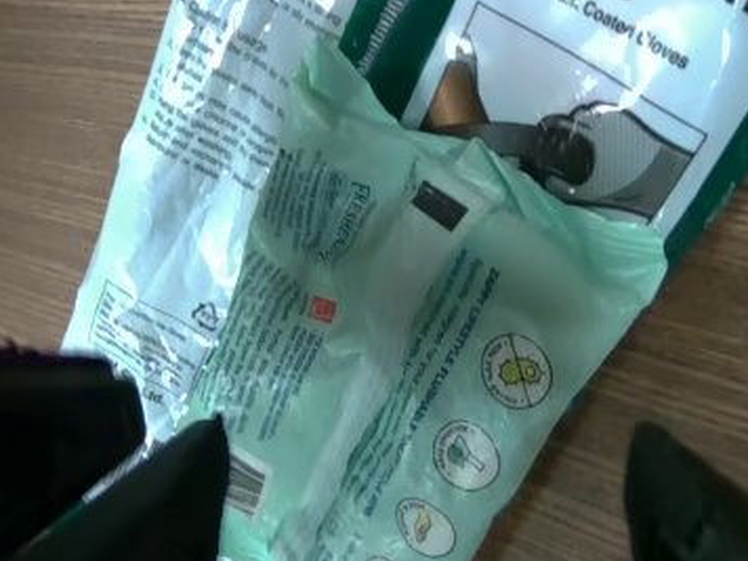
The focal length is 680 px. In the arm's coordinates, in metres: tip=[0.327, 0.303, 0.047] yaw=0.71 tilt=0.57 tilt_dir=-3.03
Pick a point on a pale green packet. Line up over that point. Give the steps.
Pale green packet: at (444, 293)
Going straight down, the gripper lands at: (499, 387)
Offset right in the picture ~ -0.011 m
Offset up in the picture ~ 0.016 m
Picture right, in the arm's axes = (cos(yaw), sin(yaw)) = (cos(0.71), sin(0.71)) = (0.758, 0.652)
Picture up, in the arm's axes = (-sin(yaw), cos(yaw)) = (-0.652, 0.758)
Move = offset right * picture right + offset up * picture up = -0.011 * (0.758, 0.652) + 0.016 * (-0.652, 0.758) = (-0.019, 0.005) m
Goal = tip + move = (0.327, 0.303) + (-0.019, 0.005) = (0.308, 0.308) m
Length of the move = sqrt((-0.019)**2 + 0.005**2) = 0.01965 m
Lined up already (within 0.02 m)? 0.01965 < 0.02, so yes
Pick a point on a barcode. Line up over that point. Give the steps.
Barcode: at (248, 471)
Going straight down, the gripper lands at: (499, 387)
Offset right in the picture ~ -0.059 m
Offset up in the picture ~ -0.031 m
Picture right, in the arm's axes = (cos(yaw), sin(yaw)) = (cos(0.71), sin(0.71)) = (0.758, 0.652)
Picture up, in the arm's axes = (-sin(yaw), cos(yaw)) = (-0.652, 0.758)
Move = offset right * picture right + offset up * picture up = -0.059 * (0.758, 0.652) + (-0.031) * (-0.652, 0.758) = (-0.025, -0.062) m
Goal = tip + move = (0.327, 0.303) + (-0.025, -0.062) = (0.302, 0.241) m
Length of the move = sqrt((-0.025)**2 + (-0.062)**2) = 0.067 m
Lined up already (within 0.02 m)? 0.067 >= 0.02, so no
